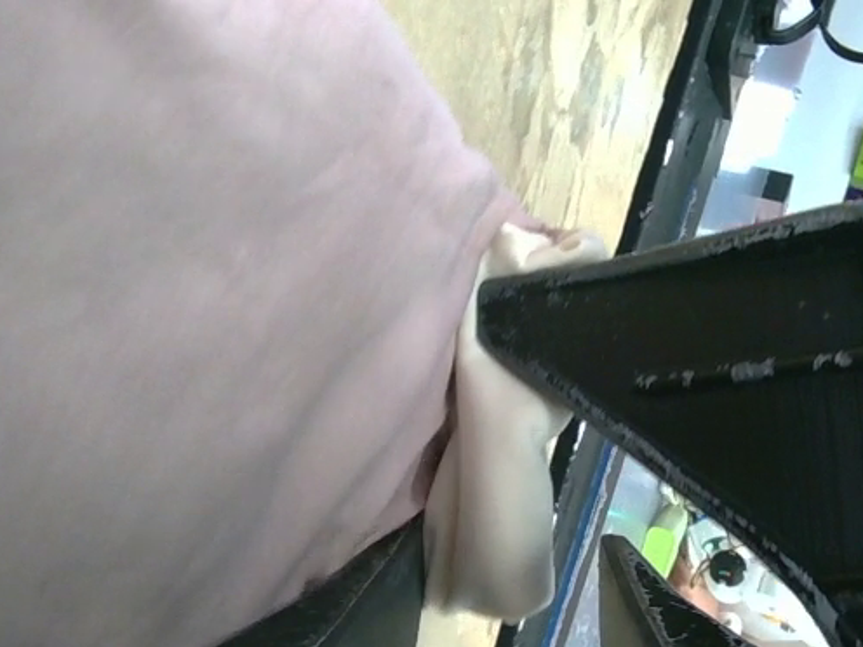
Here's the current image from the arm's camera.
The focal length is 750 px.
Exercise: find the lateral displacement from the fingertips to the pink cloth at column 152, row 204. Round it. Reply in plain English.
About 3 cm left, I think.

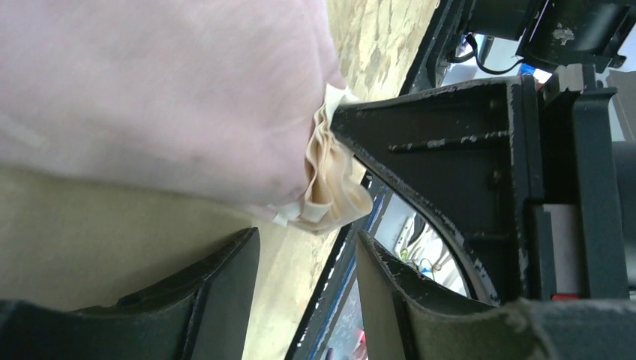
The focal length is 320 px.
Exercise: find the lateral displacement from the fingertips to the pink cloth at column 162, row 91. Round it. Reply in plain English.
About 3 cm left, I think.

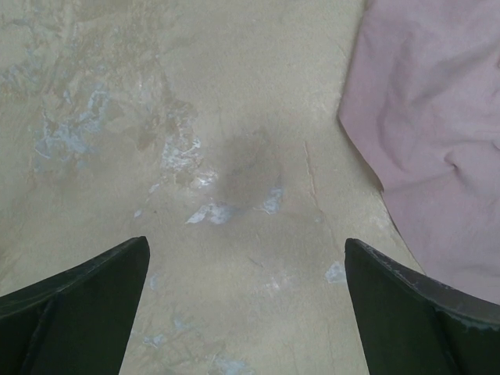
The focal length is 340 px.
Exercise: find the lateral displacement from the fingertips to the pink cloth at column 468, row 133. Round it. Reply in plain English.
About 14 cm right, I think.

